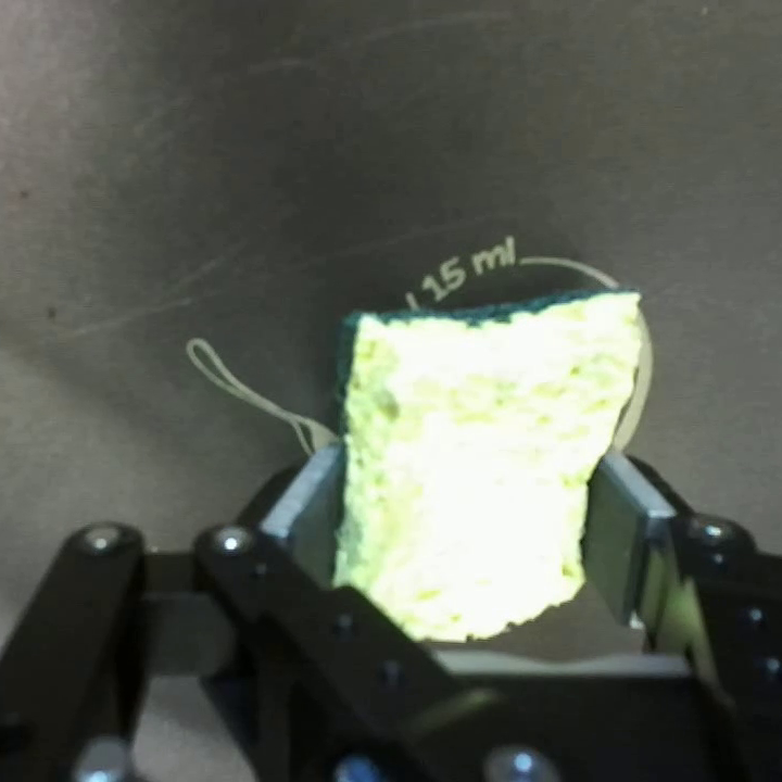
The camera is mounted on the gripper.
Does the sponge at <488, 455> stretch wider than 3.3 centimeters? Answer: yes
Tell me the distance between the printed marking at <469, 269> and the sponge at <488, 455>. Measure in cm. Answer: 3.5 centimeters
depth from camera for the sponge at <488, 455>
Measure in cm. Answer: 14.1 centimeters
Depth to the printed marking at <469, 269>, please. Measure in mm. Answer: 147 millimeters
